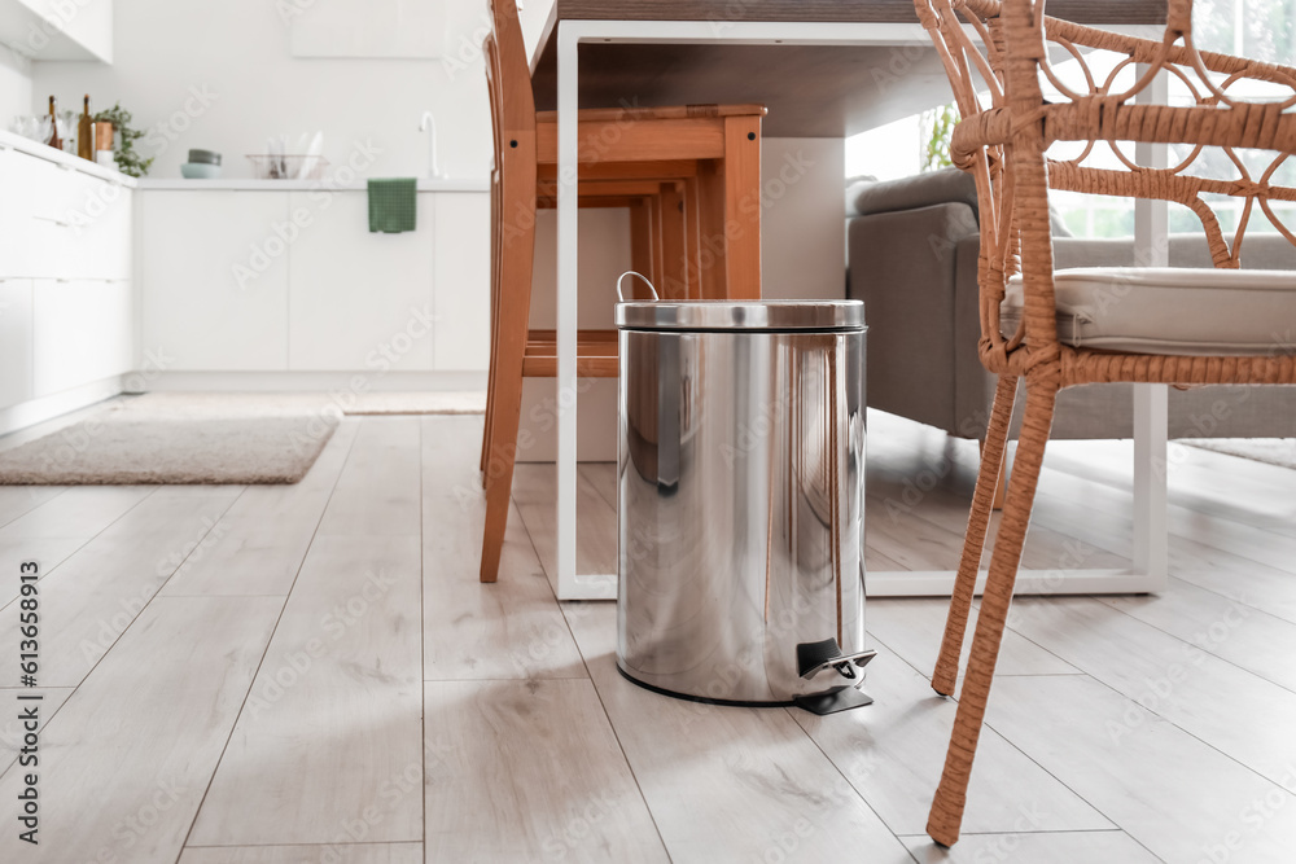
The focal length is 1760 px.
What is the distance between the trash bin lid at (x=741, y=316) and the stainless steel trash bin at (x=741, y=503), measured point to point? Answer in centimeters. Just the number. 19
Tell me the distance from the viewpoint to the stainless steel trash bin. Answer in centimeters. Just the number. 178
What size is the stainless steel trash bin along its longest edge? Answer in centimeters. Just the number. 40
